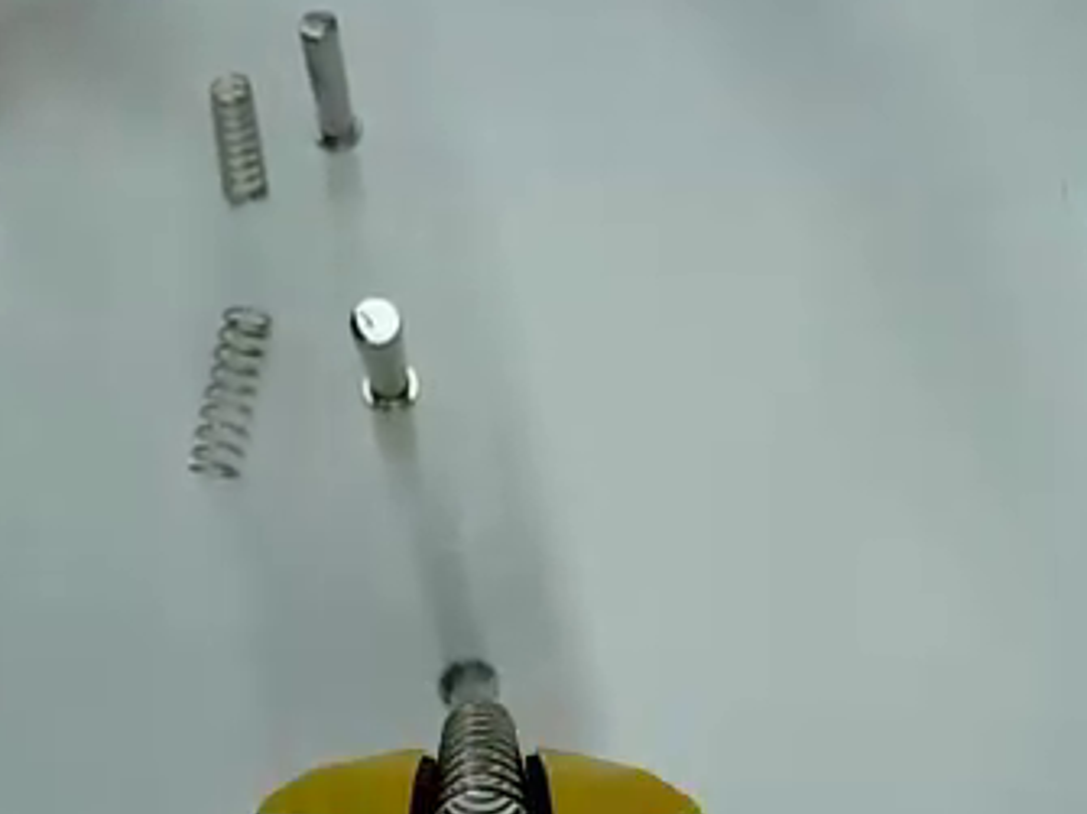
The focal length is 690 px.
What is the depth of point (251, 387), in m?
0.208
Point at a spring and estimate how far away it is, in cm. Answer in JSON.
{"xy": [244, 325], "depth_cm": 21.0}
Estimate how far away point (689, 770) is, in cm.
19.1
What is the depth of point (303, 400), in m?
0.208
